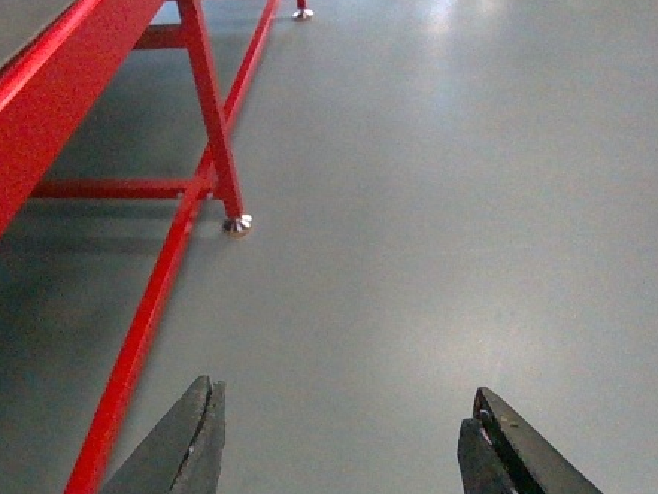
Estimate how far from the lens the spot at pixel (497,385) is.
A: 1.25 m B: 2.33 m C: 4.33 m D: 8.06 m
A
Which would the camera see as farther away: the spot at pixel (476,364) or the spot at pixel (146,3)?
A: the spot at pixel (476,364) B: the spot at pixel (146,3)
A
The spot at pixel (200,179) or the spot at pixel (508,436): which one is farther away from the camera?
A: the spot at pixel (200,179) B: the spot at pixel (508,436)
A
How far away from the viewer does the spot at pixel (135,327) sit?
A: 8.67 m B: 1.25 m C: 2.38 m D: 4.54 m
B
